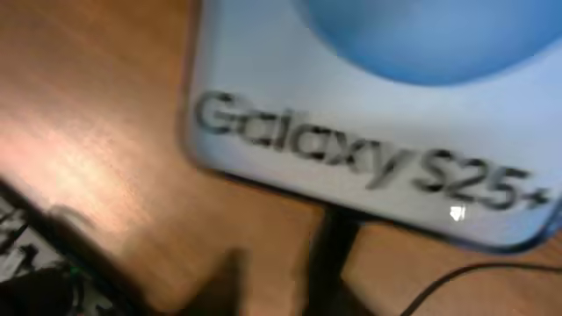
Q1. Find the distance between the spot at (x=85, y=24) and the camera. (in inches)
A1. That's 14.8 in.

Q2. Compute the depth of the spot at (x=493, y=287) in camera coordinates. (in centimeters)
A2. It's 27.9 cm away.

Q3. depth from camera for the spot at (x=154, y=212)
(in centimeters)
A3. Its depth is about 34.1 cm.

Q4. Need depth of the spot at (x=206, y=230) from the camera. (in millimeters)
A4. Roughly 329 mm from the viewpoint.

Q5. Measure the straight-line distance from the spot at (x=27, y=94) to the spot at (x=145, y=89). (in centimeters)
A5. roughly 17.5 cm

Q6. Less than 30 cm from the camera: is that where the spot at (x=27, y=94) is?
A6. No.

